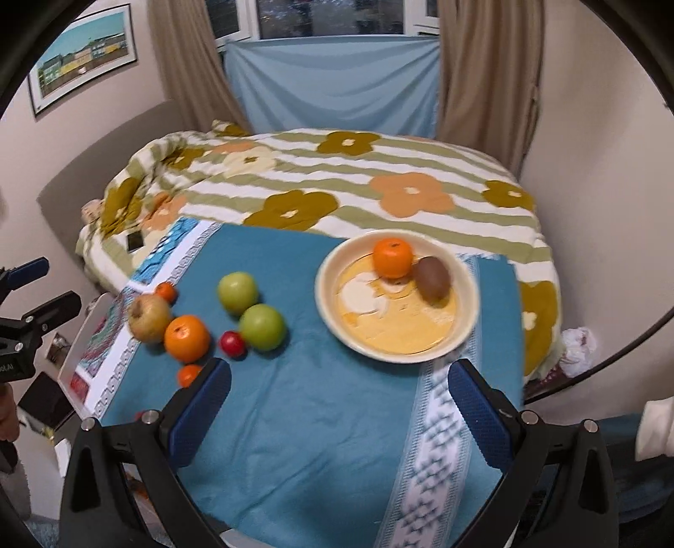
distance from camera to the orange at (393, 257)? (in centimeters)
31.8 centimeters
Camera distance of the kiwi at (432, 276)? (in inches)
12.0 inches
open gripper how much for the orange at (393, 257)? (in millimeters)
55 millimeters
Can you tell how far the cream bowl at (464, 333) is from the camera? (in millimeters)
257 millimeters
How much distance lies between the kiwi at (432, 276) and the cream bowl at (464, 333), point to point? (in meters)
0.083 meters
